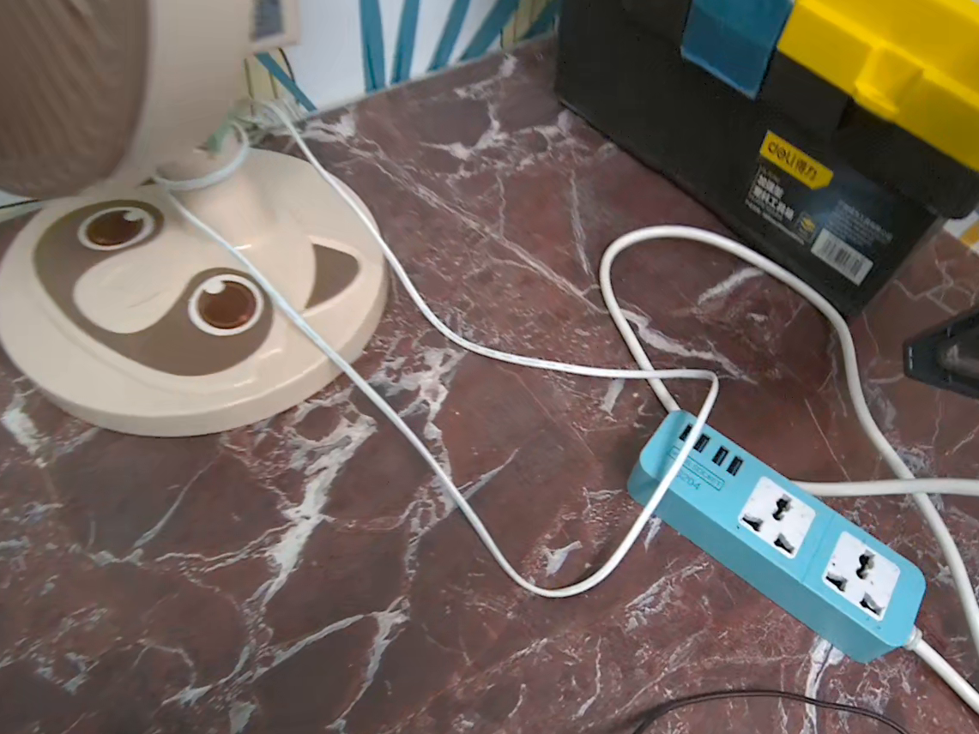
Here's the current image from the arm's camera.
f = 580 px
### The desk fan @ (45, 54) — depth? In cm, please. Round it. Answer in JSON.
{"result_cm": 18}

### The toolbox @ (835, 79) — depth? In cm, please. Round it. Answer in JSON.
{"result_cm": 34}

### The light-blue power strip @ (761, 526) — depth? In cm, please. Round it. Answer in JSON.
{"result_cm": 31}

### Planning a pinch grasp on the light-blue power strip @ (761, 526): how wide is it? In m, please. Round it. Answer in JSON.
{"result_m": 0.06}

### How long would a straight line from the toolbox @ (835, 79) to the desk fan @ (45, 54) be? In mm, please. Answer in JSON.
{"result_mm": 369}

